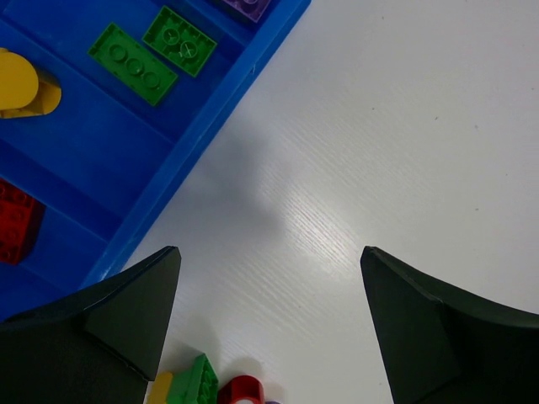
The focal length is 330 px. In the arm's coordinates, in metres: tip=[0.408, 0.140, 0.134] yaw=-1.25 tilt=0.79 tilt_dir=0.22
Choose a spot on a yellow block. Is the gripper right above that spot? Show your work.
Yellow block: at (163, 380)
Where the gripper would land: (253, 218)
Offset right in the image ≈ -0.082 m
Offset up in the image ≈ -0.141 m
Image right, in the arm's axes = (cos(yaw), sin(yaw)) = (cos(-1.25), sin(-1.25)) = (0.315, -0.949)
Image up, in the arm's axes = (-sin(yaw), cos(yaw)) = (0.949, 0.315)
Move = offset right × image right + offset up × image up = -0.082 × (0.315, -0.949) + (-0.141) × (0.949, 0.315) = (-0.160, 0.033) m
New position = tip + move = (0.408, 0.140) + (-0.160, 0.033) = (0.248, 0.173) m
Length of the move = √((-0.160)² + 0.033²) = 0.163 m
Lined up (within 0.02 m)? 0.163 ≥ 0.02, so no
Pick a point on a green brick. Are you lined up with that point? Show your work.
Green brick: at (194, 386)
Where the gripper would land: (253, 218)
Offset right in the image ≈ -0.051 m
Offset up in the image ≈ -0.131 m
Image right, in the arm's axes = (cos(yaw), sin(yaw)) = (cos(-1.25), sin(-1.25)) = (0.315, -0.949)
Image up, in the arm's axes = (-sin(yaw), cos(yaw)) = (0.949, 0.315)
Move = offset right × image right + offset up × image up = -0.051 × (0.315, -0.949) + (-0.131) × (0.949, 0.315) = (-0.140, 0.007) m
New position = tip + move = (0.408, 0.140) + (-0.140, 0.007) = (0.268, 0.147) m
Length of the move = √((-0.140)² + 0.007²) = 0.140 m
Lined up (within 0.02 m)? 0.140 ≥ 0.02, so no
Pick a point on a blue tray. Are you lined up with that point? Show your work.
Blue tray: at (105, 160)
Where the gripper would land: (253, 218)
Offset right in the image ≈ -0.123 m
Offset up in the image ≈ 0.051 m
Image right, in the arm's axes = (cos(yaw), sin(yaw)) = (cos(-1.25), sin(-1.25)) = (0.315, -0.949)
Image up, in the arm's axes = (-sin(yaw), cos(yaw)) = (0.949, 0.315)
Move = offset right × image right + offset up × image up = -0.123 × (0.315, -0.949) + 0.051 × (0.949, 0.315) = (0.010, 0.133) m
New position = tip + move = (0.408, 0.140) + (0.010, 0.133) = (0.418, 0.273) m
Length of the move = √(0.010² + 0.133²) = 0.133 m
Lined up (within 0.02 m)? 0.133 ≥ 0.02, so no
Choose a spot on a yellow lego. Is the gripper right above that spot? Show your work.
Yellow lego: at (30, 93)
Where the gripper would land: (253, 218)
Offset right in the image ≈ -0.159 m
Offset up in the image ≈ 0.097 m
Image right, in the arm's axes = (cos(yaw), sin(yaw)) = (cos(-1.25), sin(-1.25)) = (0.315, -0.949)
Image up, in the arm's axes = (-sin(yaw), cos(yaw)) = (0.949, 0.315)
Move = offset right × image right + offset up × image up = -0.159 × (0.315, -0.949) + 0.097 × (0.949, 0.315) = (0.042, 0.181) m
New position = tip + move = (0.408, 0.140) + (0.042, 0.181) = (0.450, 0.321) m
Length of the move = √(0.042² + 0.181²) = 0.186 m
Lined up (within 0.02 m)? 0.186 ≥ 0.02, so no
